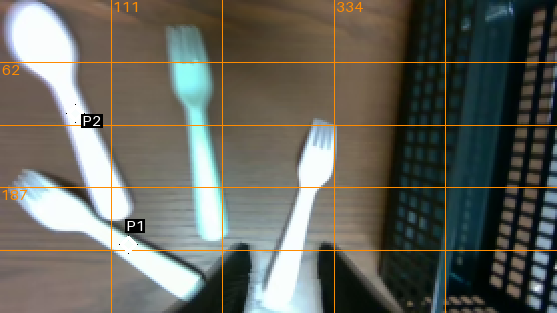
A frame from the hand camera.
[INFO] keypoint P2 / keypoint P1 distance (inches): 4.1
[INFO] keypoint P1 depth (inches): 8.5
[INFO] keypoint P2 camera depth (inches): 7.9
